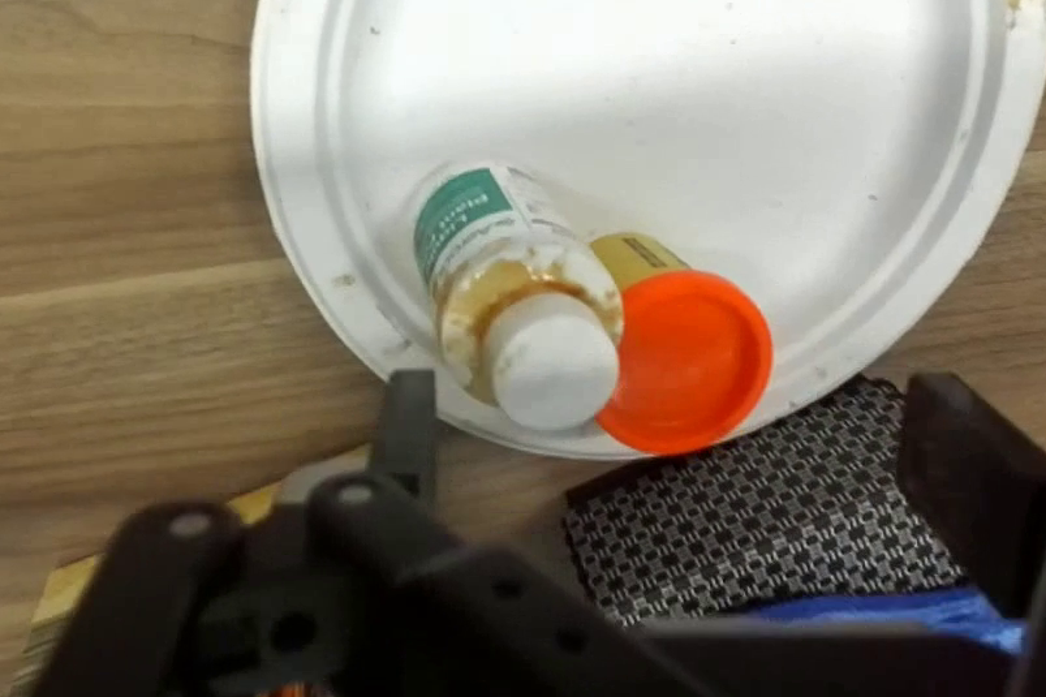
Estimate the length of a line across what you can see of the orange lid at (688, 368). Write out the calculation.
Physical size ≈ 5.0 cm
Edges: (670, 455), (709, 274)
Size in pixels = √((709 − 670)² + (455 − 274)²) = 185 px
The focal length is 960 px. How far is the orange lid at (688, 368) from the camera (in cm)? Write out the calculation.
Depth = focal length × physical size / size in pixels = 960 × 5.0 / 185 = 25.9 cm
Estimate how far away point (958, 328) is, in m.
0.324
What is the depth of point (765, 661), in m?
0.092
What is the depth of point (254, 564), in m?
0.111
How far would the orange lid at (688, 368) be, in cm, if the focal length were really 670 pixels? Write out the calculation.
Depth = focal length × physical size / size in pixels = 670 × 5.0 / 185 = 18.1 cm
